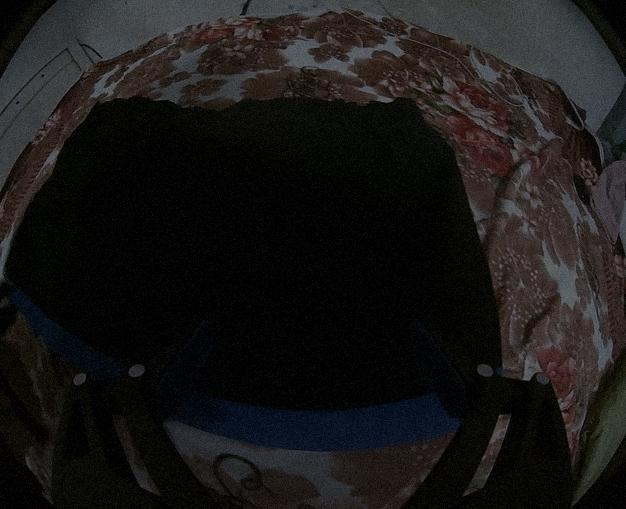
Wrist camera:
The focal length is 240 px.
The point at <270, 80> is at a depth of 33 centimetres.
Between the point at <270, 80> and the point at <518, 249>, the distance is 45 centimetres.
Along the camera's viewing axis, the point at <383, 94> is 32 centimetres out.
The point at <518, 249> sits 22 centimetres from the camera.
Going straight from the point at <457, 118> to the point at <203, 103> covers 42 centimetres.
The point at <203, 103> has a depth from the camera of 29 centimetres.
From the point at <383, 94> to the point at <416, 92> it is 8 centimetres.
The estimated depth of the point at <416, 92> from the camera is 34 centimetres.
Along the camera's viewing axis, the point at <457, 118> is 32 centimetres out.
